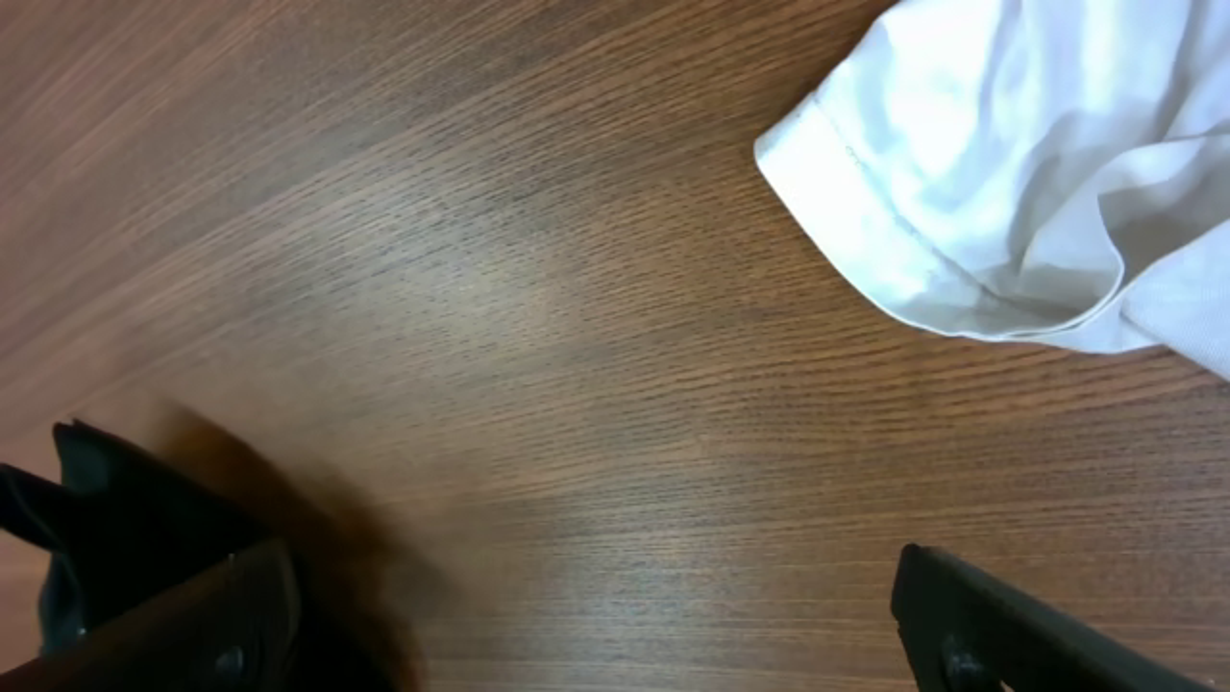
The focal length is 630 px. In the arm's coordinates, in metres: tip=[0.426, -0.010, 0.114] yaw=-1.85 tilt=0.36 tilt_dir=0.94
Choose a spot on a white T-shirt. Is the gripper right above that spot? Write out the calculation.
White T-shirt: at (996, 162)
Where the gripper would land: (736, 342)
Error right in the picture ~ 0.065 m
Error up in the picture ~ 0.058 m
Picture right, in the arm's axes = (cos(yaw), sin(yaw)) = (cos(-1.85), sin(-1.85)) = (-0.276, -0.961)
Picture up, in the arm's axes = (-sin(yaw), cos(yaw)) = (0.961, -0.276)
Move = error right * picture right + error up * picture up = 0.065 * (-0.276, -0.961) + 0.058 * (0.961, -0.276) = (0.038, -0.078) m
Goal = tip + move = (0.426, -0.010) + (0.038, -0.078) = (0.464, -0.088) m
Distance to move = sqrt(0.038**2 + (-0.078)**2) = 0.087 m
Lined up (within 0.02 m)? 0.087 >= 0.02, so no
